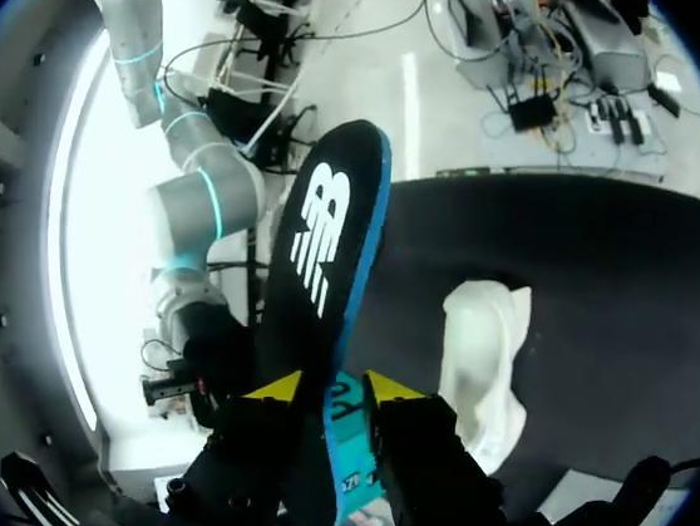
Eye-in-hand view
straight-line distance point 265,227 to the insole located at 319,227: 293.1 centimeters
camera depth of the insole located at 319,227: 10.0 centimeters
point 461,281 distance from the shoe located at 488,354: 12.7 centimeters
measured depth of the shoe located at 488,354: 24.7 centimeters
